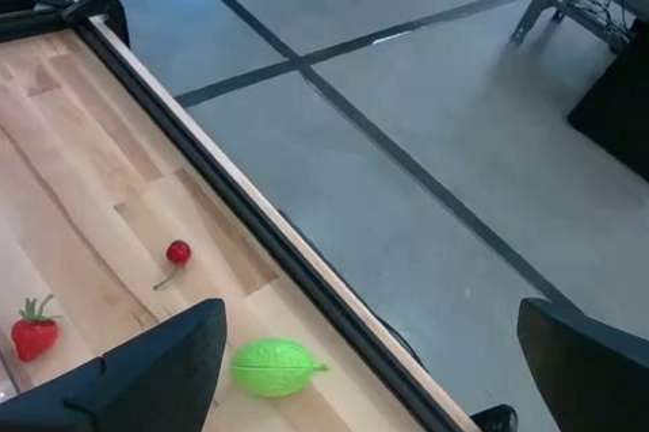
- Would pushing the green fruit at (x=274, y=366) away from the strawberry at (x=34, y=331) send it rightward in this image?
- yes
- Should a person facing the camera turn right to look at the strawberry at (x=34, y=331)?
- yes
